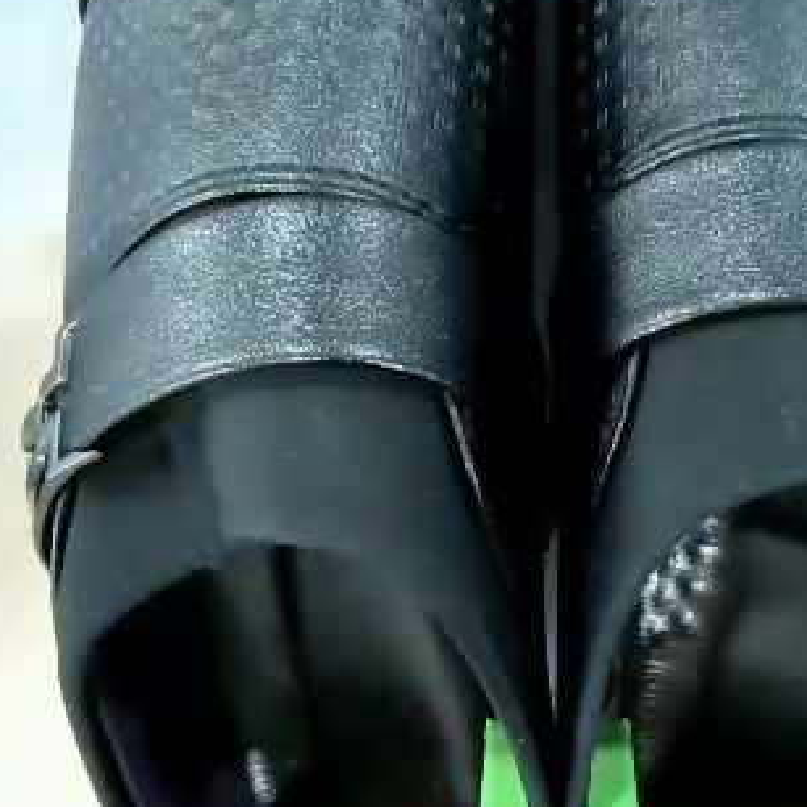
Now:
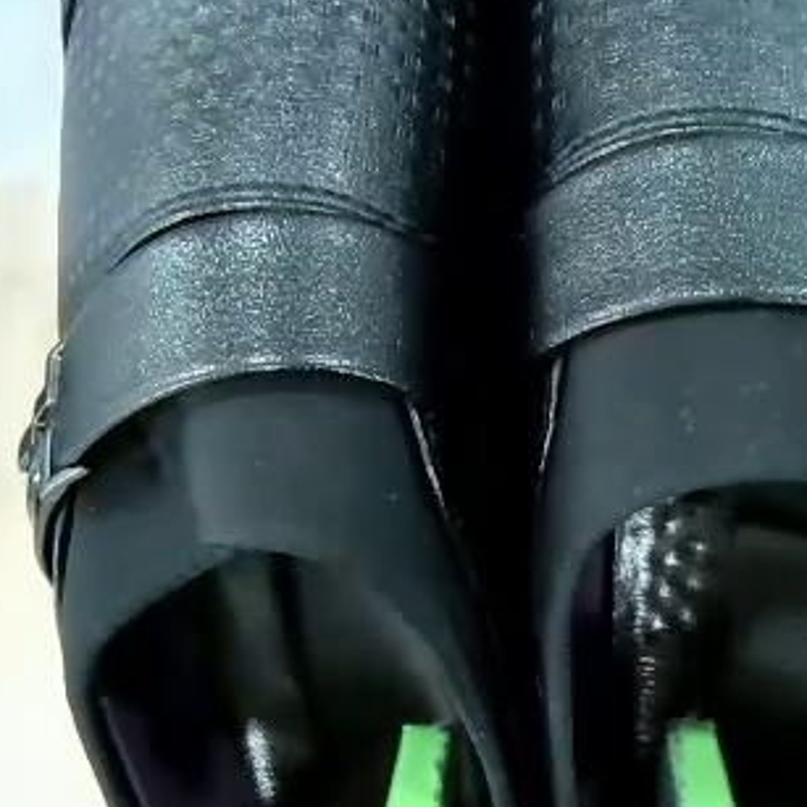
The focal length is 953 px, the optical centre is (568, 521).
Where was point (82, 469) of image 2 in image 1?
on the gripper
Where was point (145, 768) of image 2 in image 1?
on the gripper
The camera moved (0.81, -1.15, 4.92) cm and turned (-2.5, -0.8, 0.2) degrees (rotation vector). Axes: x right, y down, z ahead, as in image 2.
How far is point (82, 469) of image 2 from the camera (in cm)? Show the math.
Same point in image 1: it moves with the camera, so can't triangulate
Estimated depth ≈ 10.5 cm
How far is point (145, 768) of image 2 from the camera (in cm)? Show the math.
Same point in image 1: it moves with the camera, so can't triangulate
Estimated depth ≈ 12.0 cm
